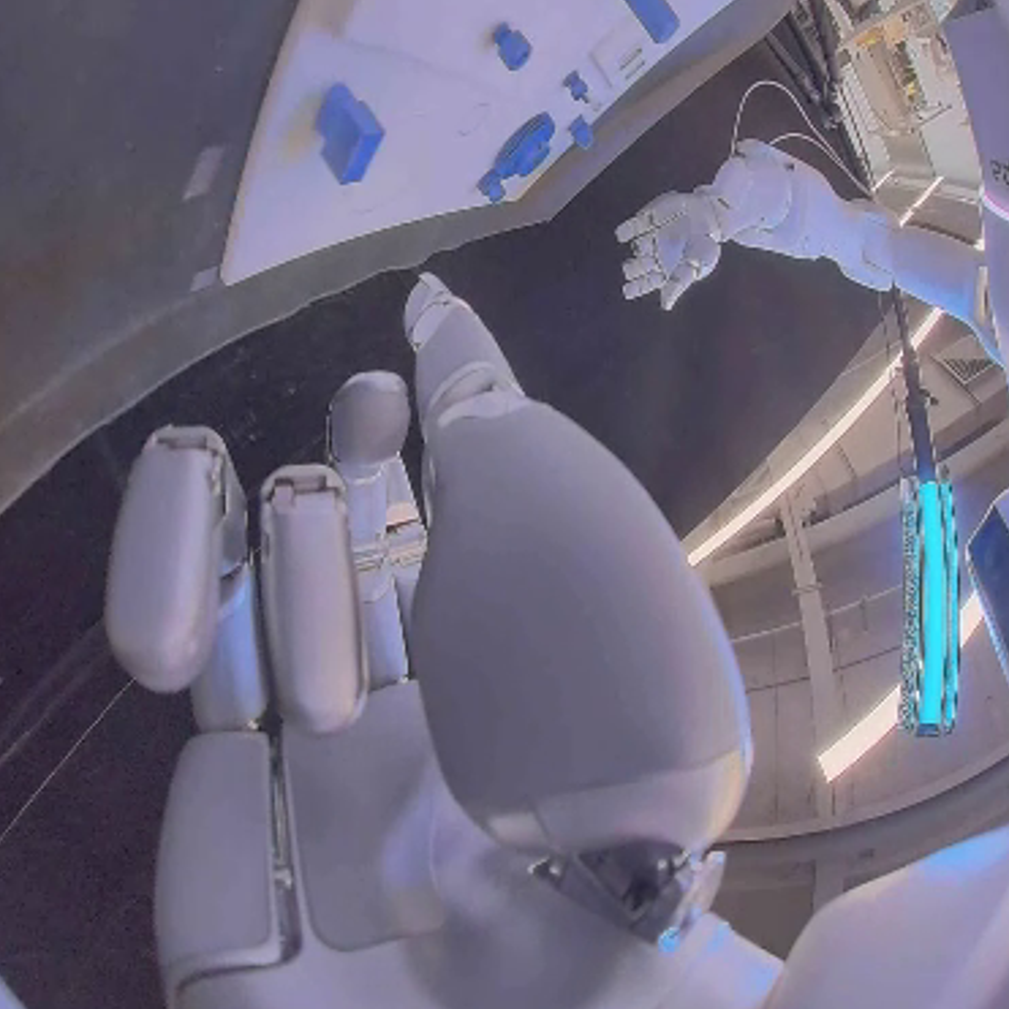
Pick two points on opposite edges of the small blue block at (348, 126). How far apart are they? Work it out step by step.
True size ≈ 2.2 cm
Edges: (328, 164), (361, 104)
Size in pixels = √((361 − 328)² + (164 − 104)²) = 68 px
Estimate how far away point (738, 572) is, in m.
2.648
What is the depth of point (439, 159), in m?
0.211
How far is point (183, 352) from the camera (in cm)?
16.7
